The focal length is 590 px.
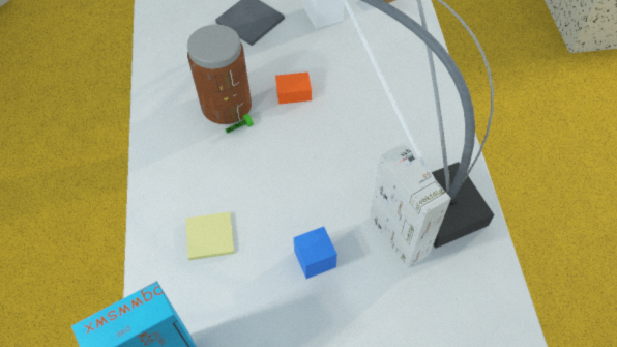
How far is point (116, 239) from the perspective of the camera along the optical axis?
173.6 centimetres

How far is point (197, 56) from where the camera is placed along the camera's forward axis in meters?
0.788

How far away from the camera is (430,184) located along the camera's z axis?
660 mm

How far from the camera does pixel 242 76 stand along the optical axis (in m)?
0.834

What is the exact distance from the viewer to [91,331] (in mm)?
558

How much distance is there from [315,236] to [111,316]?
275mm

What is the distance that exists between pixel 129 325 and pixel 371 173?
1.358 ft

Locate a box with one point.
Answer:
(138,342)

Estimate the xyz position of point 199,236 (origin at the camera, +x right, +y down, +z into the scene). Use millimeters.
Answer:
(-144, 84, 793)

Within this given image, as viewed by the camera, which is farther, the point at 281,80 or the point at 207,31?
the point at 281,80

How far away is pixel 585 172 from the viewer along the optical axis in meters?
1.835

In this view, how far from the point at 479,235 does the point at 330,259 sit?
213mm

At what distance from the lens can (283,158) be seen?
86.7 cm

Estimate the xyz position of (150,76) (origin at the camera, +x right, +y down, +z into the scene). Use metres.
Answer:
(-0.250, -0.154, 0.953)

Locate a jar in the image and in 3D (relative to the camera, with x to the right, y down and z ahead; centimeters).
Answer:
[219,74], at (-11.8, -13.3, 79.9)

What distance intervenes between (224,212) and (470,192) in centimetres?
33.6

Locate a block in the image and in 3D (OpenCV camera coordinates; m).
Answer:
[293,87], at (-0.022, -0.131, 0.904)

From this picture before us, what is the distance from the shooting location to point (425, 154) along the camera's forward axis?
2.846ft

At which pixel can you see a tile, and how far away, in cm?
[209, 235], 79.4 cm
